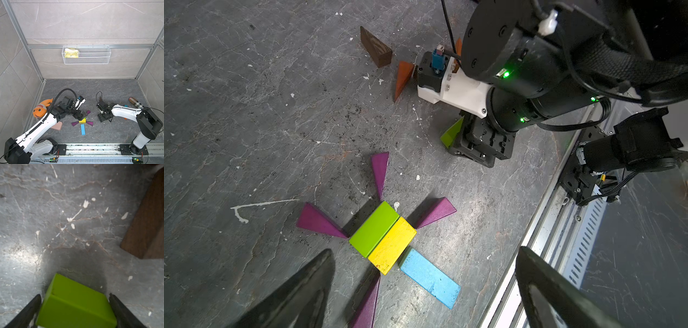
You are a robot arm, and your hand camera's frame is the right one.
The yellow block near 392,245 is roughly 2.9 cm across.
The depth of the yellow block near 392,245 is 22.6 cm.
